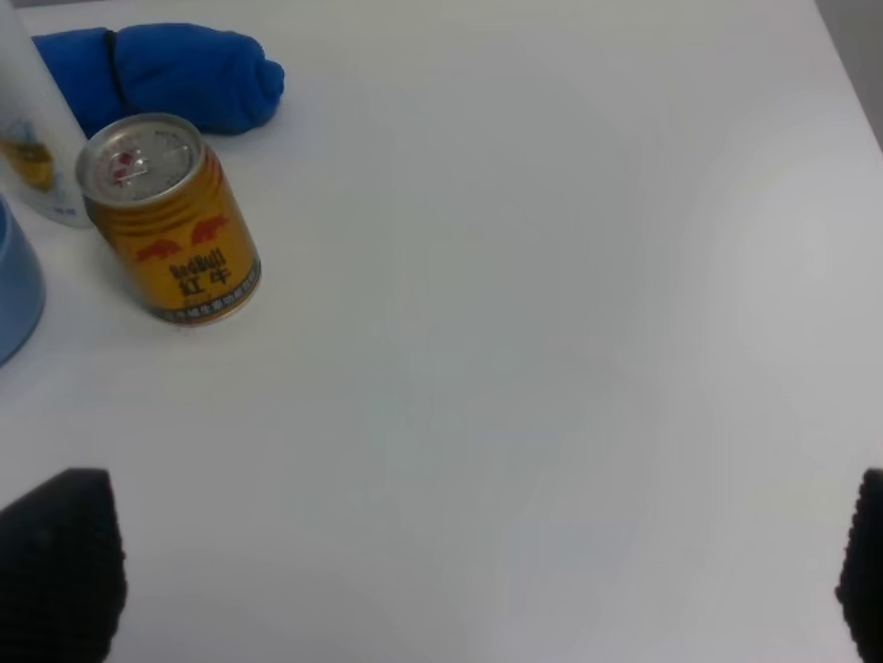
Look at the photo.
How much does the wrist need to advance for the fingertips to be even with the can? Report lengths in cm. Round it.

30 cm

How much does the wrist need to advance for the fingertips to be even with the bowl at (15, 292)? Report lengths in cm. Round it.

33 cm

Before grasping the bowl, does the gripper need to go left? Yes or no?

yes

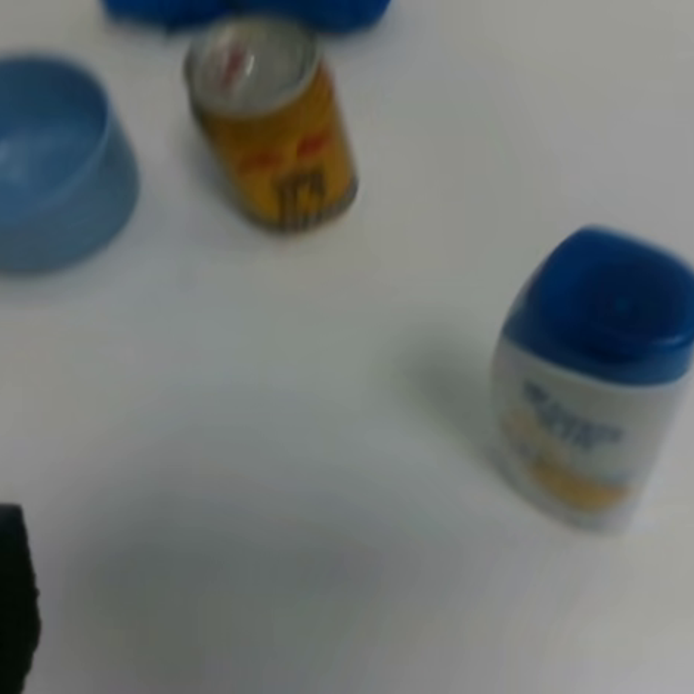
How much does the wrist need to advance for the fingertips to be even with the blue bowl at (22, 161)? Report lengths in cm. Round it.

40 cm

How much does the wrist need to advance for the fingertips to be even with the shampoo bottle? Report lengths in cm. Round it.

12 cm

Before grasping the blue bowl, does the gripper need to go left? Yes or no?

yes

